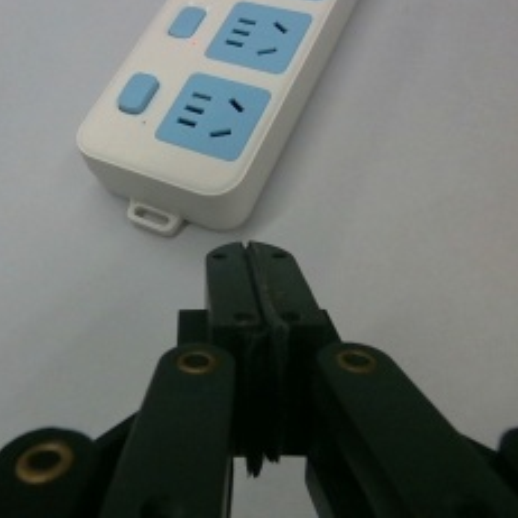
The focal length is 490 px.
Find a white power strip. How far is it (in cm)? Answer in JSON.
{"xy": [227, 104], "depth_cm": 18.2}
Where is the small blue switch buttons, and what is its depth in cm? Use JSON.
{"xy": [140, 93], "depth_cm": 18.9}
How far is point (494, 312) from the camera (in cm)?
16.5
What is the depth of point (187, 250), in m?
0.19
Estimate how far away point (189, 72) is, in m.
0.19
